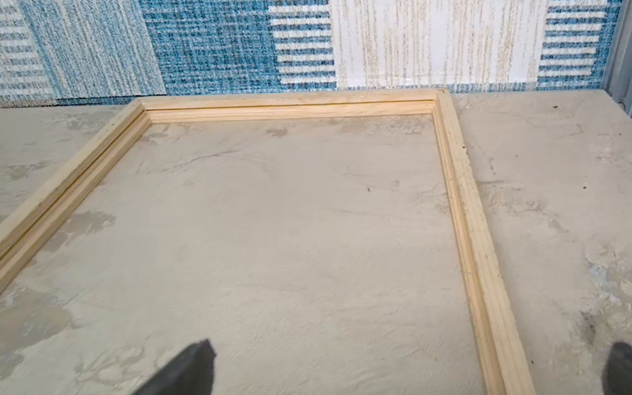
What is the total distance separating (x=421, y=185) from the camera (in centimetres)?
32.7

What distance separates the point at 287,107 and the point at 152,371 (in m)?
0.26

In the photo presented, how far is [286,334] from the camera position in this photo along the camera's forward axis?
250mm

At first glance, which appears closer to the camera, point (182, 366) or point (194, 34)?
point (182, 366)

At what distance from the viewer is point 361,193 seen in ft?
1.08

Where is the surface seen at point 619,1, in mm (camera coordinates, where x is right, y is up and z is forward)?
(346, 211, 374)

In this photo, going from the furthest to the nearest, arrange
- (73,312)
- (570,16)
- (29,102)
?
1. (29,102)
2. (570,16)
3. (73,312)

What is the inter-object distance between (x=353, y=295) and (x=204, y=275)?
10.1 cm

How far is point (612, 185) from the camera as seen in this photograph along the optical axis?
289mm

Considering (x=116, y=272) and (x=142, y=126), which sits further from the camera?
(x=142, y=126)

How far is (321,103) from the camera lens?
1.415ft

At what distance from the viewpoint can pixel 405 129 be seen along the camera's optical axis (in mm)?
392

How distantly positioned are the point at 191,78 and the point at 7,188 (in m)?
0.20

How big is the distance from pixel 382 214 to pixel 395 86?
0.762 feet

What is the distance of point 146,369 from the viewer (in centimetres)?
25.3

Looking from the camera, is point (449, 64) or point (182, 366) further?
point (449, 64)

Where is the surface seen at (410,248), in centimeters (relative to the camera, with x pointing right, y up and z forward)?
(6.8, -3.3, 28.0)

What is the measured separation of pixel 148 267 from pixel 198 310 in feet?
0.18

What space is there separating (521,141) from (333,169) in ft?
0.60

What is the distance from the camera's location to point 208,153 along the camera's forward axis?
404 mm

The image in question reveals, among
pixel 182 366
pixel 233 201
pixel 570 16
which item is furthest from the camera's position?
pixel 570 16

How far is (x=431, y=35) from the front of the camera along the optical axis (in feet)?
1.45

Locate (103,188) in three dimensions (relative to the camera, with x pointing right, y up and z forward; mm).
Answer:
(-171, 11, 386)
